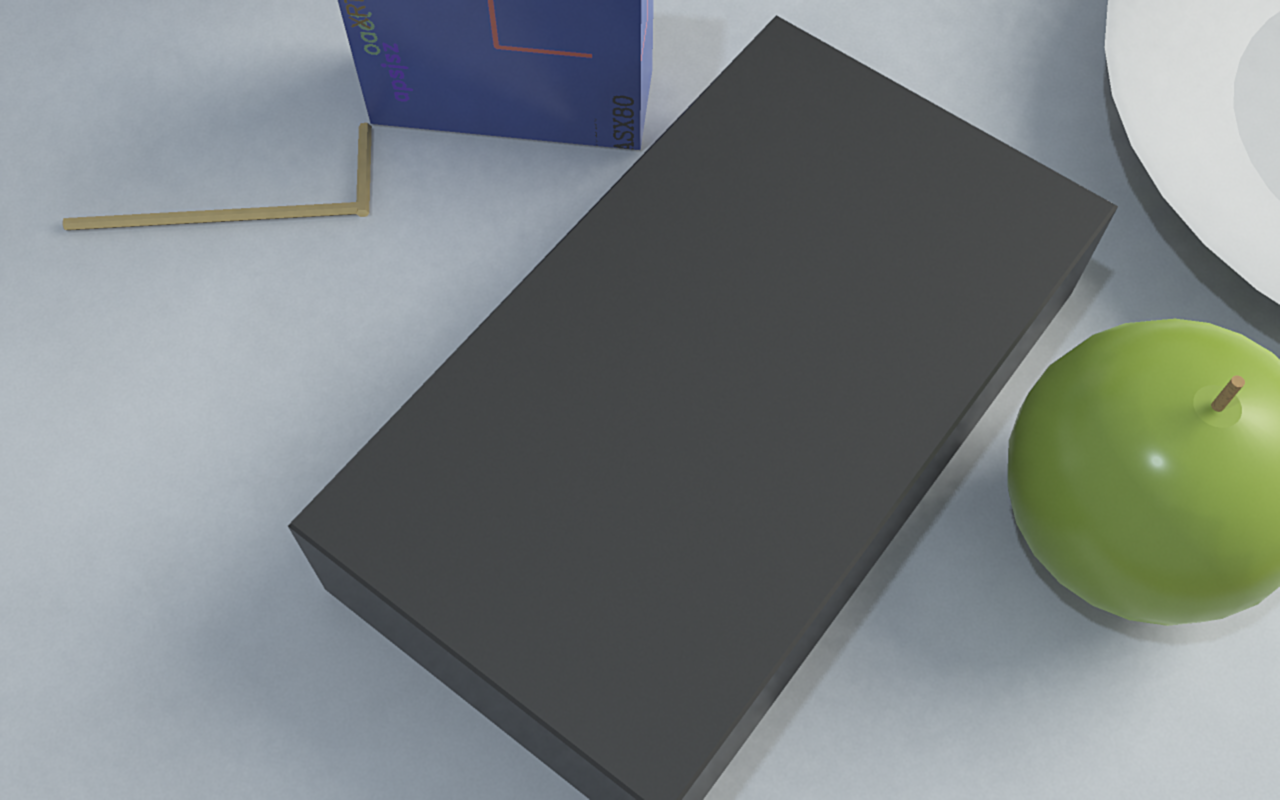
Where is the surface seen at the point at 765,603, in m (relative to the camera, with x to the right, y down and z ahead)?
(0.025, 0.040, 0.266)

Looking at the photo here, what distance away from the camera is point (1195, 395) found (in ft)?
0.868

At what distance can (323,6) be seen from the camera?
0.390m

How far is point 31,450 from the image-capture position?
0.325 m

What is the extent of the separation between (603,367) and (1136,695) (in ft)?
0.450

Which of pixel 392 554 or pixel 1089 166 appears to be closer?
pixel 392 554

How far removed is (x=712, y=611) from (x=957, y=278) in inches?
3.76

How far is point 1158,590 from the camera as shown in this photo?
0.269 metres

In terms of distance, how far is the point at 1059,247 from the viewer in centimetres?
30.5

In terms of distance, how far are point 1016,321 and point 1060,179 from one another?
41 millimetres

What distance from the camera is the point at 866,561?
28.9 centimetres

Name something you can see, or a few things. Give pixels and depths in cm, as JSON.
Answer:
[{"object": "hex key", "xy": [248, 213], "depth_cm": 35.3}]

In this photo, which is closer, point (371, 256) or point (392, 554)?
point (392, 554)

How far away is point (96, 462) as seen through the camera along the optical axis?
32.3 cm

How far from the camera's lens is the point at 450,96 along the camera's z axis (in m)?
0.355

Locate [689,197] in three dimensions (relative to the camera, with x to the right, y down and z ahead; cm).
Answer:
(1.1, -4.6, 31.1)

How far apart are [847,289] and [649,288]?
1.72 inches

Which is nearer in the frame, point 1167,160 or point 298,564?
point 298,564
